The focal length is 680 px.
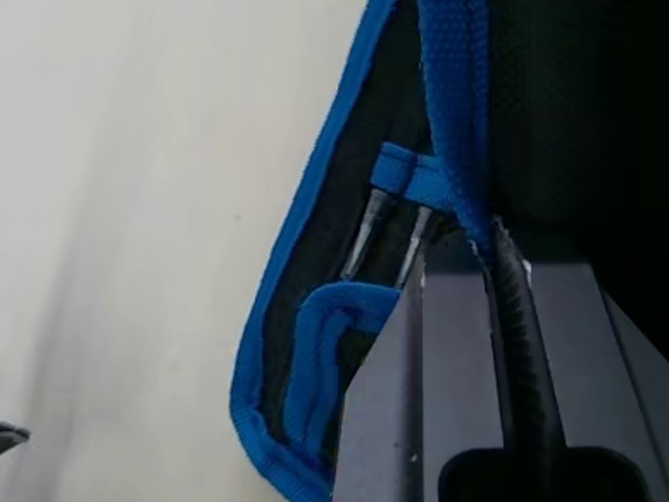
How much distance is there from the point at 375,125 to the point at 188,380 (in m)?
0.100

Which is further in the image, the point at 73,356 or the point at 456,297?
the point at 73,356

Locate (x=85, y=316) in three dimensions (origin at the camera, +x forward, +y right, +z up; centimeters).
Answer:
(27.4, -9.5, -2.4)

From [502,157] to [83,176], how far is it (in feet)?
0.817

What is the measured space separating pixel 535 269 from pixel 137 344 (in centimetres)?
19.3

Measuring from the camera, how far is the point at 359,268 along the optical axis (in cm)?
17.4

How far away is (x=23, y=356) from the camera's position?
12.00 inches

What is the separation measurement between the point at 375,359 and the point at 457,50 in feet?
0.139

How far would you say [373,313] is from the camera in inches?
6.42

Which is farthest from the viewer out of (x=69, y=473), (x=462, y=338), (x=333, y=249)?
(x=69, y=473)

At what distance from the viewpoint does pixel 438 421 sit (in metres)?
0.062

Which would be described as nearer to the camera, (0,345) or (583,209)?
(583,209)

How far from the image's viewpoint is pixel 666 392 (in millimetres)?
62

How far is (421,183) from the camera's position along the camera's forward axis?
165 millimetres

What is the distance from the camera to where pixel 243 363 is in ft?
0.643

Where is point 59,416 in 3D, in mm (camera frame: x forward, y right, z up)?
(271, -102, -61)

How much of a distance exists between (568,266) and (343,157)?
11.6cm

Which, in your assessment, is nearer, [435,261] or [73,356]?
[435,261]

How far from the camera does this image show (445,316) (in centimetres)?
7.0

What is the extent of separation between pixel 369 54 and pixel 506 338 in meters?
0.129

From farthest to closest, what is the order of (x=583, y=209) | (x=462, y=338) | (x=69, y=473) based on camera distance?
(x=69, y=473) > (x=583, y=209) > (x=462, y=338)

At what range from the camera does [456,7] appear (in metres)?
0.085

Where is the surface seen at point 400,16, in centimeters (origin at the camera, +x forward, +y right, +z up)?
(18.1, 1.8, 6.5)
